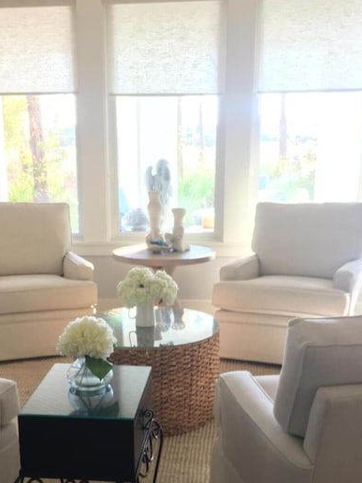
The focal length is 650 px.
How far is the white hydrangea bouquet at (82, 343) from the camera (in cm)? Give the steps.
Edge pixels: (60, 335), (112, 369)
Real size ≈ 19.3 cm
Size in pixels = √((112 - 60)² + (369 - 335)²) = 62 px
Distance from the camera = focal length · real size / size in pixels = 650 · 19.3 / 62 = 202.3 cm
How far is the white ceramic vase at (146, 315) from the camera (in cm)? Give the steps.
Edge pixels: (145, 303), (145, 327)
Real size ≈ 11.9 cm
Size in pixels = 327 - 303 = 24 px
Distance from the camera = focal length · real size / size in pixels = 650 · 11.9 / 24 = 322.3 cm
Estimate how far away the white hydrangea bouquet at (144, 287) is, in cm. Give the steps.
Edge pixels: (117, 287), (178, 287)
Real size ≈ 27.7 cm
Size in pixels = 178 - 117 = 61 px
Distance from the camera = focal length · real size / size in pixels = 650 · 27.7 / 61 = 295.2 cm
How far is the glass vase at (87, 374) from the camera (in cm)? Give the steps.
Edge pixels: (67, 376), (113, 376)
Real size ≈ 14.8 cm
Size in pixels = 113 - 67 = 46 px
Distance from the camera = focal length · real size / size in pixels = 650 · 14.8 / 46 = 209.1 cm
